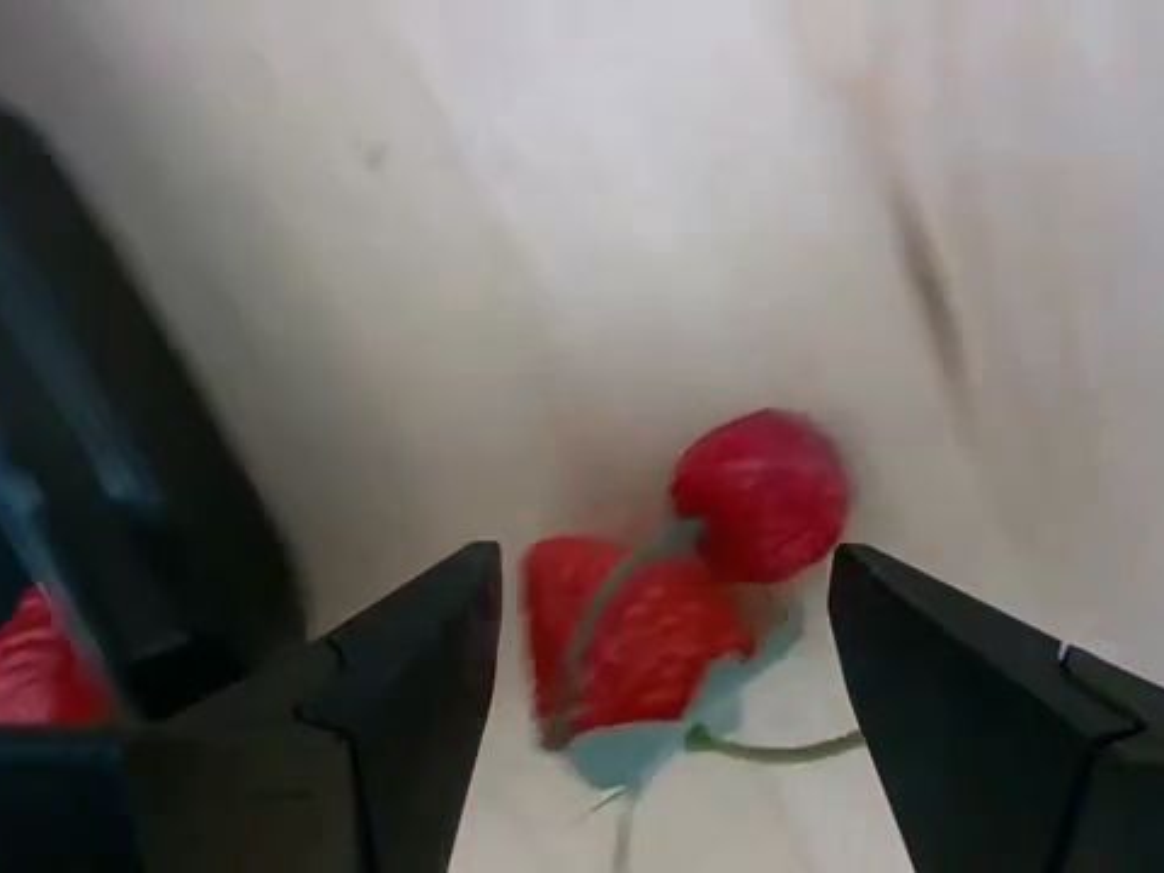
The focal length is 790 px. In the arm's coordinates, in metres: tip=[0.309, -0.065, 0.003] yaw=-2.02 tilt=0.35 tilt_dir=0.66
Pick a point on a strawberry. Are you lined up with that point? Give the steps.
Strawberry: at (631, 651)
Going straight down, the gripper lands at: (673, 582)
Gap right in the image ~ 0.000 m
Gap up in the image ~ -0.002 m
Image right, in the arm's axes = (cos(yaw), sin(yaw)) = (cos(-2.02), sin(-2.02)) = (-0.434, -0.901)
Image up, in the arm's axes = (-sin(yaw), cos(yaw)) = (0.901, -0.434)
Move = gap right * image right + gap up * image up = 0.000 * (-0.434, -0.901) + (-0.002) * (0.901, -0.434) = (-0.002, 0.001) m
New position = tip + move = (0.309, -0.065) + (-0.002, 0.001) = (0.307, -0.064) m
Distance to move = sqrt((-0.002)**2 + 0.001**2) = 0.002 m
Lined up (within 0.02 m)? 0.002 < 0.02, so yes
